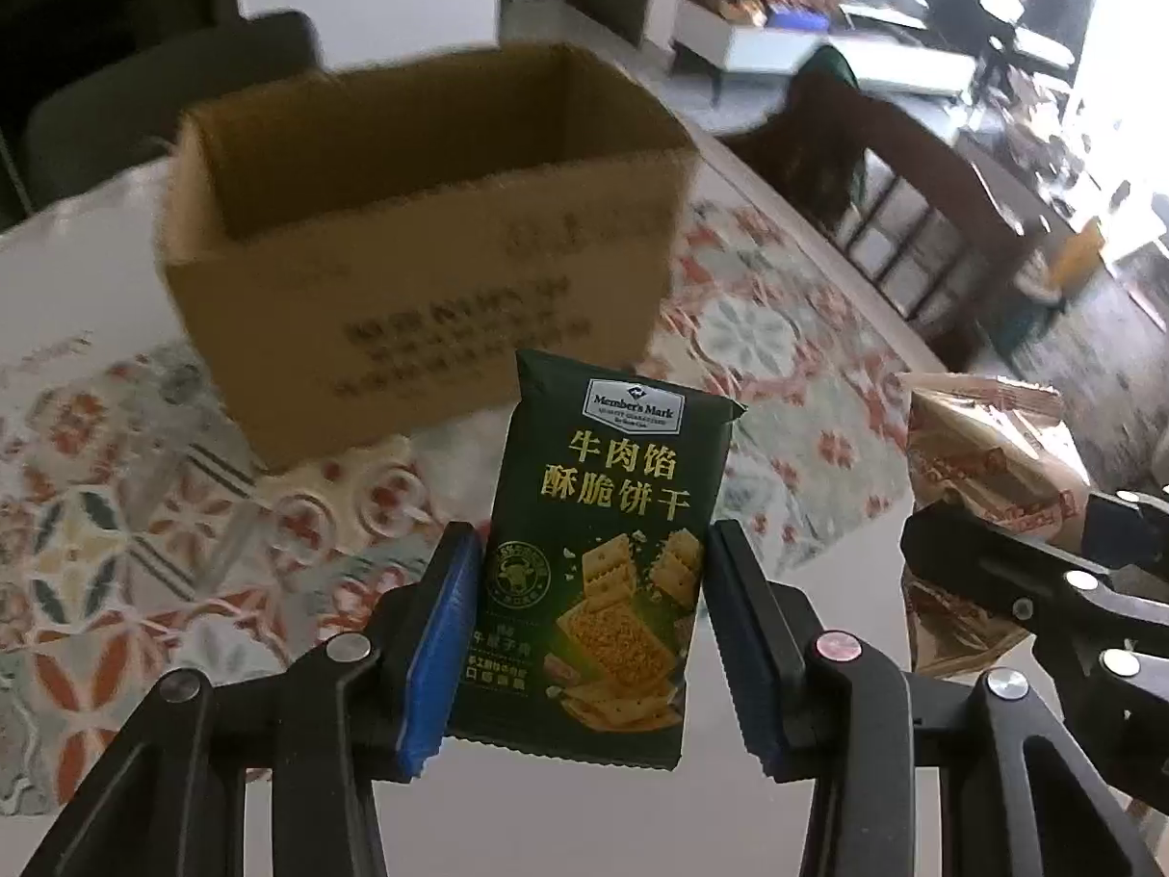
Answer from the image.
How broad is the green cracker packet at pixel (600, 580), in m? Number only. 0.043
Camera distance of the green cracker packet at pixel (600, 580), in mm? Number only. 112
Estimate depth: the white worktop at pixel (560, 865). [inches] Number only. 7.5
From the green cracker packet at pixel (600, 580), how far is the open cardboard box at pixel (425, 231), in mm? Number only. 153
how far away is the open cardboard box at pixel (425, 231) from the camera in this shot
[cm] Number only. 21.2
